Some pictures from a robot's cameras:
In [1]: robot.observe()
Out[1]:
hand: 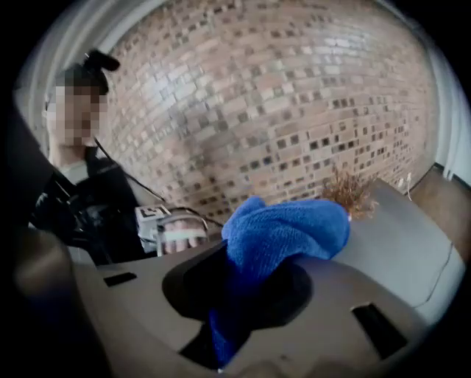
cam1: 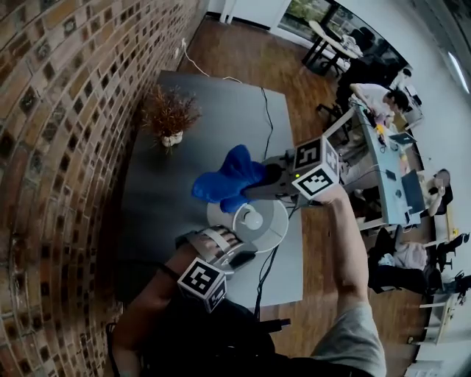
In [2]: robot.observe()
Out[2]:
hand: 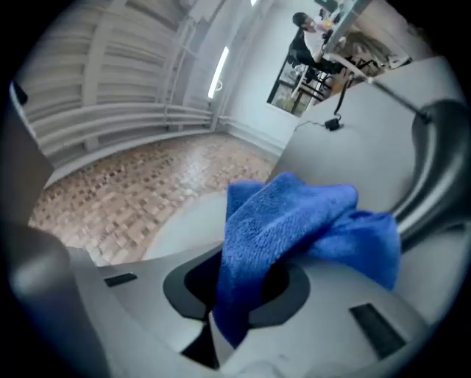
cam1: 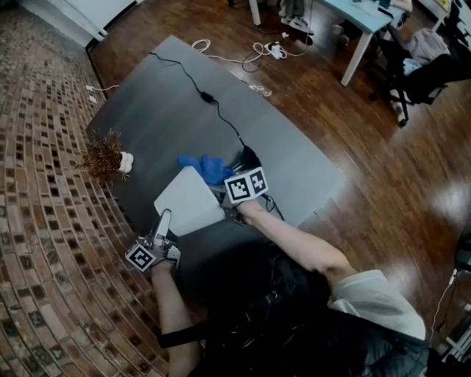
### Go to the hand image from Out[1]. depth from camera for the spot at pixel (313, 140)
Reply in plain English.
Estimated at 48.4 cm.

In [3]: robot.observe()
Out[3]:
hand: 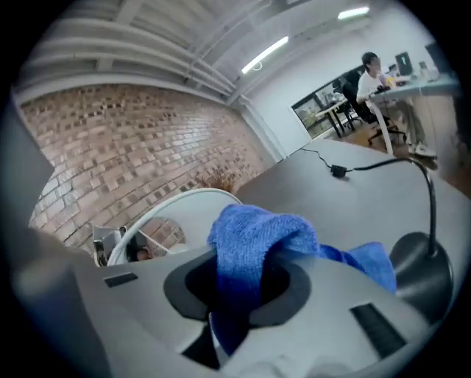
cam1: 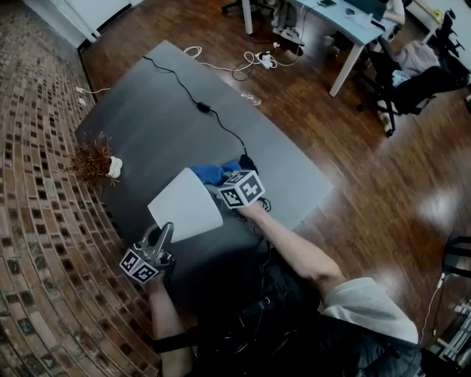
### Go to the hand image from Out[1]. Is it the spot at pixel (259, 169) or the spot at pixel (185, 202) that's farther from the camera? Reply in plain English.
I think the spot at pixel (185, 202).

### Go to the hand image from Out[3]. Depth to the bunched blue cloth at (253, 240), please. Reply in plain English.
Maybe 7.0 cm.

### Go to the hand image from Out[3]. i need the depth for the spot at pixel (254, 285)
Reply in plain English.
Its depth is about 6.2 cm.

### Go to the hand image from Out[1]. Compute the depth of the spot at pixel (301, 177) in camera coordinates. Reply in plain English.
It's roughly 59.1 cm from the lens.

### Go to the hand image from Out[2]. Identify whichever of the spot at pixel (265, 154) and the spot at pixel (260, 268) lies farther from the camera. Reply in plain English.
The spot at pixel (265, 154) is farther.

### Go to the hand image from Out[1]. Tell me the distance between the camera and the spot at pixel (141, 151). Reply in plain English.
Close to 57.4 cm.

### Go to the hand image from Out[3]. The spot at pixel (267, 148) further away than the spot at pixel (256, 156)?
yep

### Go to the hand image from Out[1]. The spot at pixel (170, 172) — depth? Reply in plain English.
Roughly 63.9 cm from the viewpoint.

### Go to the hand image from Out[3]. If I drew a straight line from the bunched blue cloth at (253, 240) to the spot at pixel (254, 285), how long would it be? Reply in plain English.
approx 3.4 cm

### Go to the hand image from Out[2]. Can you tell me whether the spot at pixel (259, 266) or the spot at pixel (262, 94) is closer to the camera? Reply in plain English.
The closer one is the spot at pixel (259, 266).

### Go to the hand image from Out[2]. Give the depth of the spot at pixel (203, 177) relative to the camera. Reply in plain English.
Approximately 109.8 cm.

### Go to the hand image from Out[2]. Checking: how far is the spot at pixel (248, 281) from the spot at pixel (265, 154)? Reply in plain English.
About 322.6 cm.

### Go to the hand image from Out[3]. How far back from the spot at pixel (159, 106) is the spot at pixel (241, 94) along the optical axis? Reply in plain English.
The spot at pixel (241, 94) is farther by 171.9 cm.

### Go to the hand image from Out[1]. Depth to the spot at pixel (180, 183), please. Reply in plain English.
67.3 cm or so.

